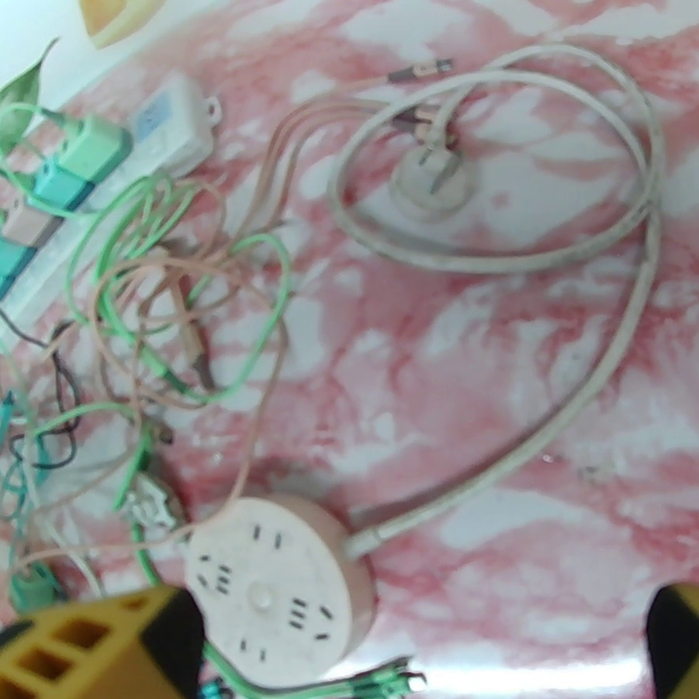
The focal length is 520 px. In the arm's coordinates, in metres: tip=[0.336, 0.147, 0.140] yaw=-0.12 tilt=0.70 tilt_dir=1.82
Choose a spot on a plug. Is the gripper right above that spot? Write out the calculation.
Plug: pixel (434, 183)
Spot straight below the gripper: (522, 538)
Offset right in the picture: about -0.030 m
Offset up in the picture: about 0.160 m
Picture right, in the arm's axes = (cos(yaw), sin(yaw)) = (cos(-0.12), sin(-0.12)) = (0.993, -0.120)
Picture up, in the arm's axes = (-sin(yaw), cos(yaw)) = (0.120, 0.993)
Move = offset right * picture right + offset up * picture up = -0.030 * (0.993, -0.120) + 0.160 * (0.120, 0.993) = (-0.011, 0.162) m
Goal = tip + move = (0.336, 0.147) + (-0.011, 0.162) = (0.325, 0.309) m
Length of the move = sqrt((-0.011)^2 + 0.162^2) = 0.162 m
Lined up (within 0.02 m)? 0.162 >= 0.02, so no
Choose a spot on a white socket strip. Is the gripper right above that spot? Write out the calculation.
White socket strip: pixel (285, 605)
Spot straight below the gripper: (522, 538)
Offset right in the picture: about -0.107 m
Offset up in the picture: about -0.036 m
Picture right, in the arm's axes = (cos(yaw), sin(yaw)) = (cos(-0.12), sin(-0.12)) = (0.993, -0.120)
Picture up, in the arm's axes = (-sin(yaw), cos(yaw)) = (0.120, 0.993)
Move = offset right * picture right + offset up * picture up = -0.107 * (0.993, -0.120) + (-0.036) * (0.120, 0.993) = (-0.111, -0.023) m
Goal = tip + move = (0.336, 0.147) + (-0.111, -0.023) = (0.225, 0.124) m
Length of the move = sqrt((-0.111)^2 + (-0.023)^2) = 0.113 m
Lined up (within 0.02 m)? 0.113 >= 0.02, so no
